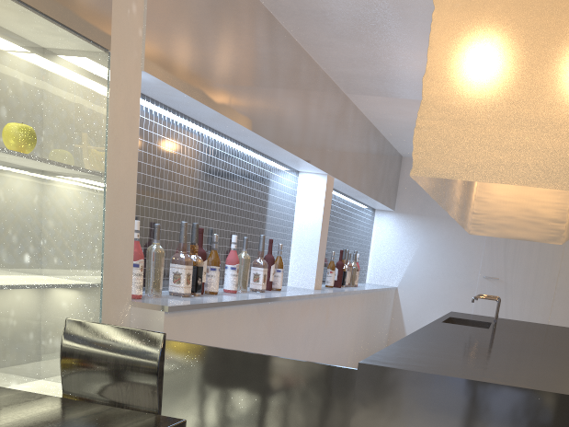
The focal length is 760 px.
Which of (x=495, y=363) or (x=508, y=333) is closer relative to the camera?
(x=495, y=363)

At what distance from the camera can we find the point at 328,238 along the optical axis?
4.13m

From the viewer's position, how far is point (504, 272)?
506 cm

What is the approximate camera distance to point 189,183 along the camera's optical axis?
7.84 ft

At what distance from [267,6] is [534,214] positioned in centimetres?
186

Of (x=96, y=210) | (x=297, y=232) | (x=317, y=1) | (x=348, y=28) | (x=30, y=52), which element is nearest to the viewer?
(x=30, y=52)

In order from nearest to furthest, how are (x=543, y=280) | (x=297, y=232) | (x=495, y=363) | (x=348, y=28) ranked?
(x=495, y=363) → (x=348, y=28) → (x=297, y=232) → (x=543, y=280)

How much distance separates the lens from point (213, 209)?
258cm

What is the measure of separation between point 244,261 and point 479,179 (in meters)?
1.15

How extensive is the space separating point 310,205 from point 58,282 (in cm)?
205

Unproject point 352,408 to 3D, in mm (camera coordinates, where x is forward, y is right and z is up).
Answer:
(1553, 141, -388)

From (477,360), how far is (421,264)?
339cm

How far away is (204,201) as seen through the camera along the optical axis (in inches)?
98.7

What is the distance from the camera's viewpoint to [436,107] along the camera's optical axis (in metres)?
1.67

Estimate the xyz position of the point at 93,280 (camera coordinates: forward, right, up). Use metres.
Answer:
(1.61, -0.39, -0.13)

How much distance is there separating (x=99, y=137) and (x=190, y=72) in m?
0.47

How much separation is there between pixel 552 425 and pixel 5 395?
1.01m

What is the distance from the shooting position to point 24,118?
139cm

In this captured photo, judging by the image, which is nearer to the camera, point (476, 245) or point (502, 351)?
point (502, 351)

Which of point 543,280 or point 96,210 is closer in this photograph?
point 96,210

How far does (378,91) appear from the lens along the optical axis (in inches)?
136

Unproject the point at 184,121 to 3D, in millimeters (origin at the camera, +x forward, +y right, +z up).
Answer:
(2336, -276, 230)

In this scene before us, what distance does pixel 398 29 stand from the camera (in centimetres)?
256
